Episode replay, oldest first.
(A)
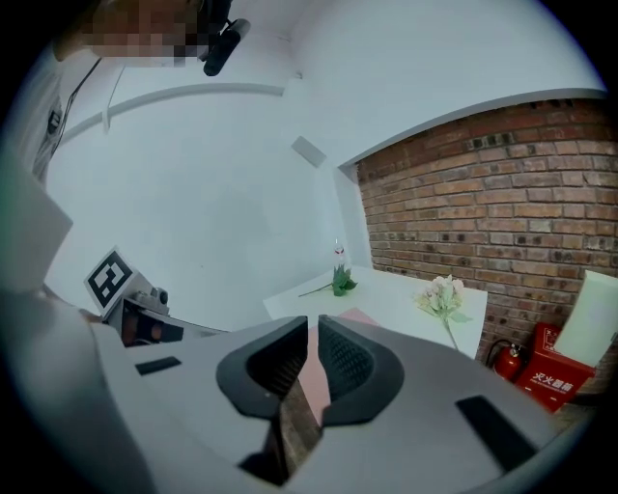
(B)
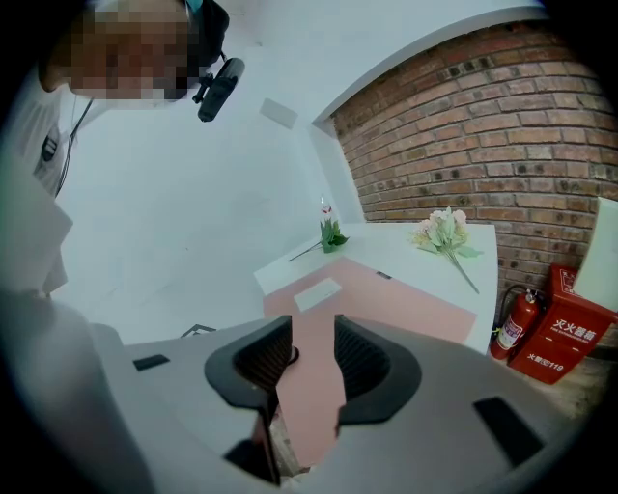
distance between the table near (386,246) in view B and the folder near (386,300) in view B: 30.8 cm.
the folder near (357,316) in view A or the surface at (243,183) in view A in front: The folder near (357,316) in view A.
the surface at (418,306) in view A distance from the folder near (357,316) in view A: 23.6 cm.
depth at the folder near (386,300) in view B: 21.1 cm.
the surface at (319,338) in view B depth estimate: 20.0 cm.
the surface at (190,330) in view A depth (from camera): 10.2 cm.
